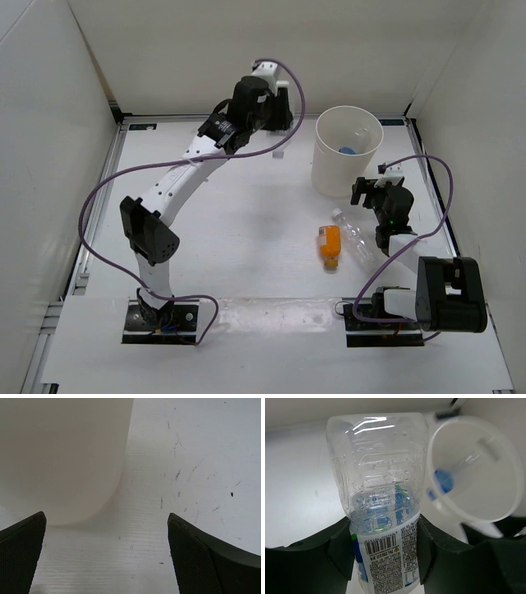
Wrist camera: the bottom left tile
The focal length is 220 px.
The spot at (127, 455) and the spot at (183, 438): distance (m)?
0.080 meters
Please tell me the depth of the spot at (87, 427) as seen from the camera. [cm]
11.9 centimeters
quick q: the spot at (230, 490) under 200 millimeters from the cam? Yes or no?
no
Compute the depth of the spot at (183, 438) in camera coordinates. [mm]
301 millimeters
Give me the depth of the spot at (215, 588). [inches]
3.1 inches
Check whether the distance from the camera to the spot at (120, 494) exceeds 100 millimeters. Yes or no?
yes
